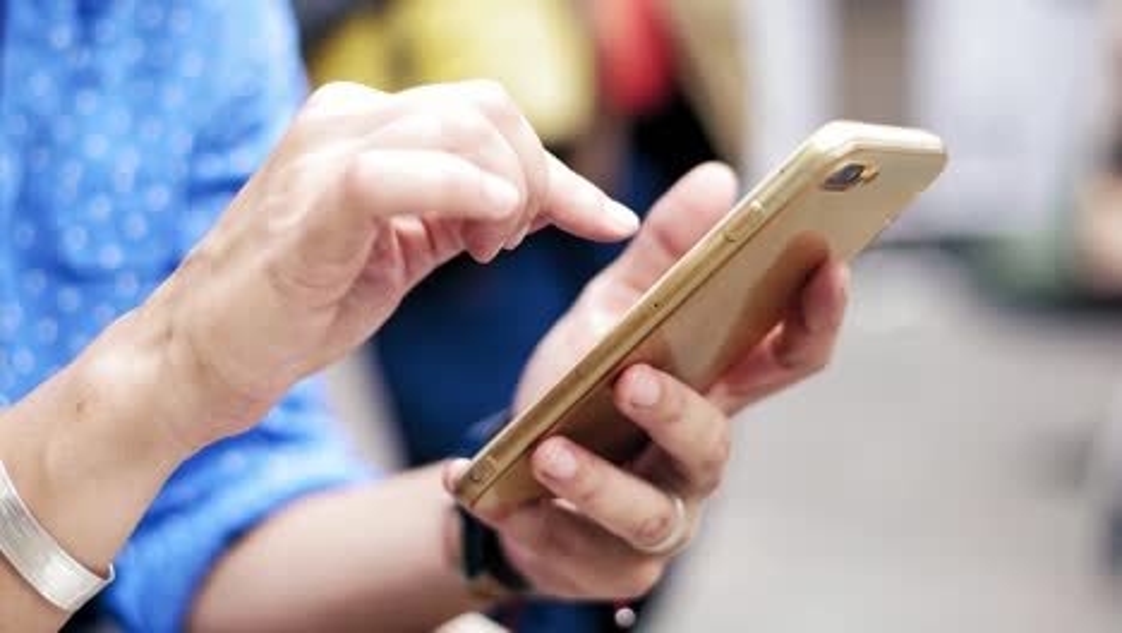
Input: Let me check the distance from the point at (128,288) to the wristwatch located at (487,562).
Output: Around 12.2 cm, point to point.
Input: Which object lies further away from the lens, the gold smartphone or the wristwatch?
Output: The wristwatch.
Input: Does the camera see the point at (478,190) at a greater distance than the point at (425,538)? Return a boolean.
Output: false
